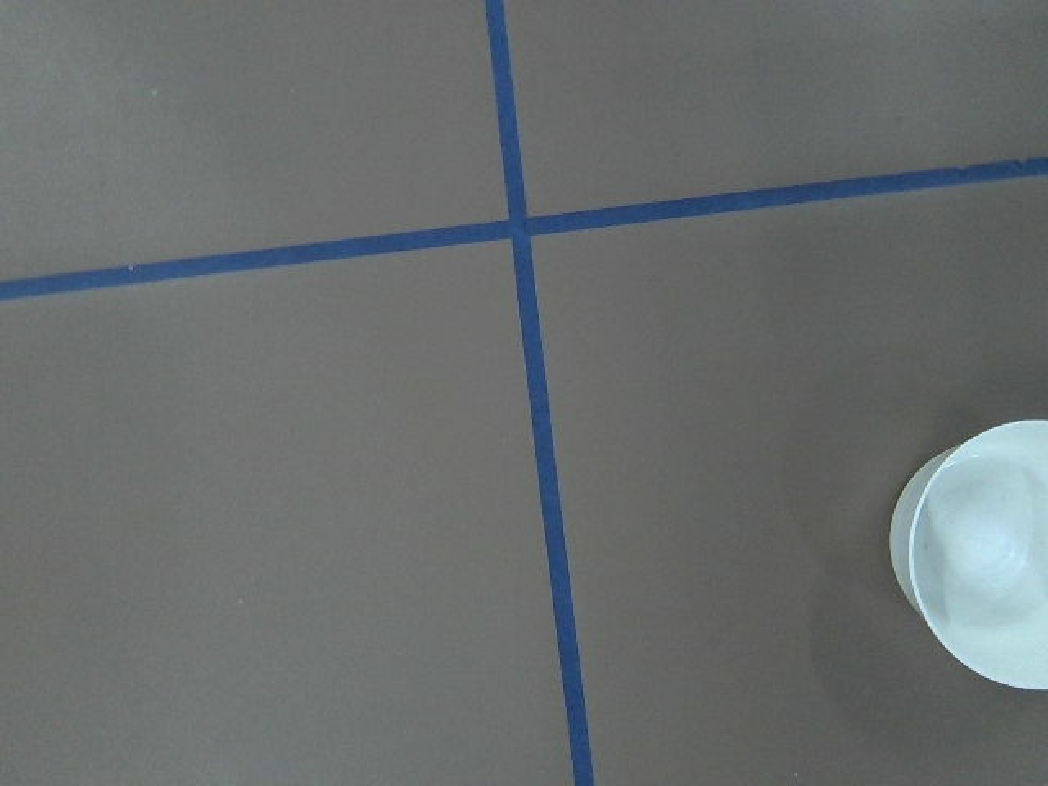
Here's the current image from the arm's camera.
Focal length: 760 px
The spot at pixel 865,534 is 0.0 cm above the work surface.
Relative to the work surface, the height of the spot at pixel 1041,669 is 1.7 cm.
